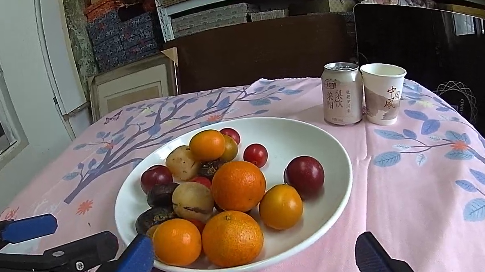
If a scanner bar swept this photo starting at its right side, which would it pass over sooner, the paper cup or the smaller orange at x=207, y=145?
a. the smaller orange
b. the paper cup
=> b. the paper cup
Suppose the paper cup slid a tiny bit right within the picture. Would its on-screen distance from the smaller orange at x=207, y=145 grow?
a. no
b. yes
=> b. yes
